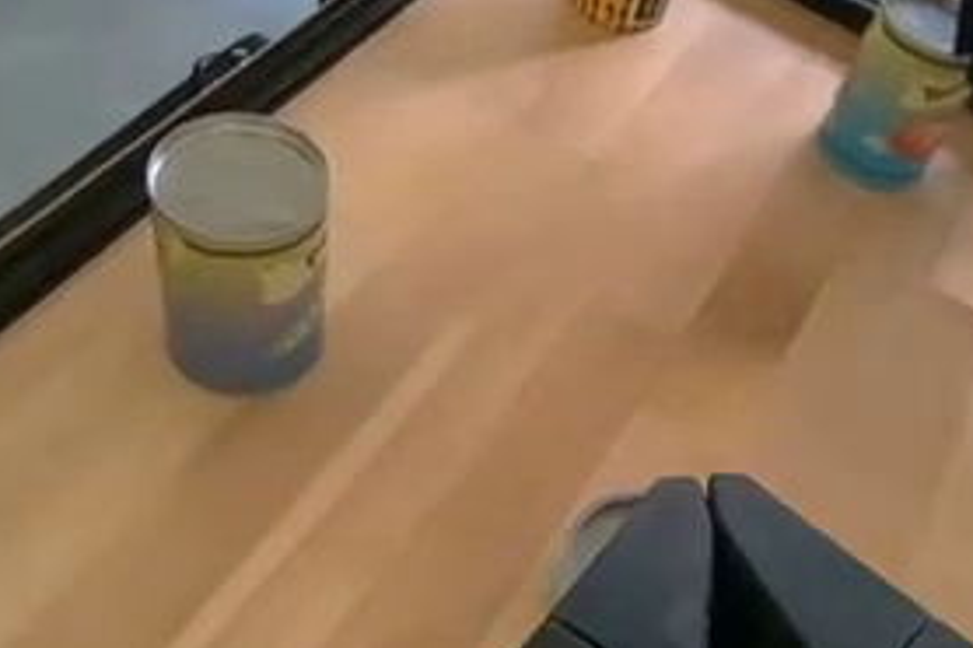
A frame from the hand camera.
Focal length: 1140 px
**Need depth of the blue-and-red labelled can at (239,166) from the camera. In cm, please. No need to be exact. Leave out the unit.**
43

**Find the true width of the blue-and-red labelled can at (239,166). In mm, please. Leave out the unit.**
61

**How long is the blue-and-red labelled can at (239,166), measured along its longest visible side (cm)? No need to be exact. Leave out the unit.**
11

